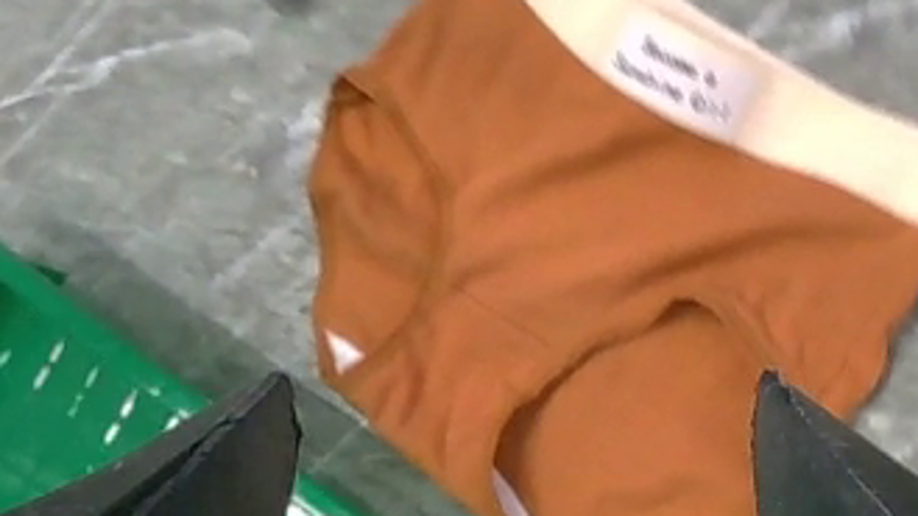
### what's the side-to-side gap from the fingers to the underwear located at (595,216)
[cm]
right 2.0 cm

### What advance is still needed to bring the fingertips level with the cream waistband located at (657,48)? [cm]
28.2 cm

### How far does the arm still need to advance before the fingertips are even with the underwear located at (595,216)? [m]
0.237 m

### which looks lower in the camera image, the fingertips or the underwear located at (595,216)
the fingertips

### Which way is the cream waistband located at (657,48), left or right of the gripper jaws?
right

